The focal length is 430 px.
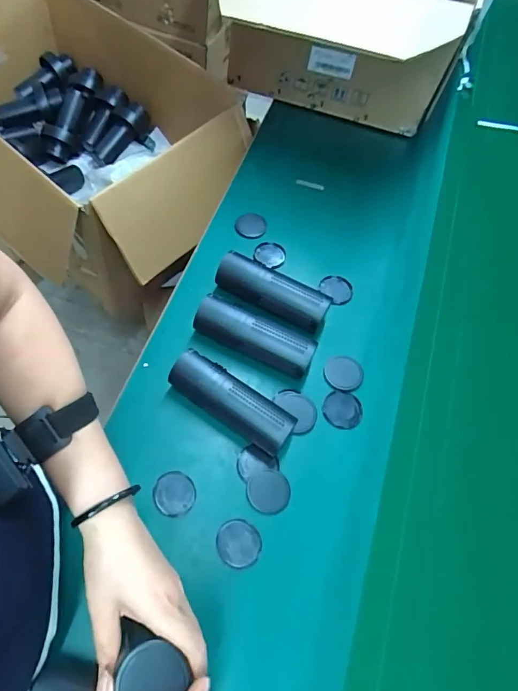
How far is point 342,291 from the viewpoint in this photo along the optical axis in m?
0.69

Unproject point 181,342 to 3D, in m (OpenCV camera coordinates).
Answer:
(-0.115, -0.004, 0.599)

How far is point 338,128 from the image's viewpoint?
0.89m

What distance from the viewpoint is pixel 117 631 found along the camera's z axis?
0.999 ft

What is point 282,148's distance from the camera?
2.690 ft

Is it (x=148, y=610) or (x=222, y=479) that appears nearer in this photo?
(x=148, y=610)

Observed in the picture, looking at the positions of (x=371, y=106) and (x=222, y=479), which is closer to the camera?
(x=222, y=479)

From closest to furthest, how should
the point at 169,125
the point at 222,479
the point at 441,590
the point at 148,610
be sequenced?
the point at 148,610 < the point at 222,479 < the point at 441,590 < the point at 169,125

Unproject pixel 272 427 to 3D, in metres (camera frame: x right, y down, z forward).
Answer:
(0.009, 0.097, 0.515)

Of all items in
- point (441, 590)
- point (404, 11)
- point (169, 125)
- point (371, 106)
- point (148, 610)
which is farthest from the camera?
point (169, 125)

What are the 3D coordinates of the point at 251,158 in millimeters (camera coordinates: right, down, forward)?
(-22, -346, 802)

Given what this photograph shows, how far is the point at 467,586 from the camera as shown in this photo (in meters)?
0.62

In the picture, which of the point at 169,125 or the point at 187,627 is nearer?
the point at 187,627

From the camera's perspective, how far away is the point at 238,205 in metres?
0.74

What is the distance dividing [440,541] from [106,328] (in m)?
1.12

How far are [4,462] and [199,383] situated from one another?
253mm

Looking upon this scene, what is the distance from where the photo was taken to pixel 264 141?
0.82 m

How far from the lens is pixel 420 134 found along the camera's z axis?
90.7 cm

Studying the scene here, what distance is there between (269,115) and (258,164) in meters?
0.14

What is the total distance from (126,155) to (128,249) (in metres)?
0.42

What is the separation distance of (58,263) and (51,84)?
61.1cm

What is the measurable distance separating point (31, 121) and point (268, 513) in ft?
3.39

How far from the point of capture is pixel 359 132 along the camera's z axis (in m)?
0.90
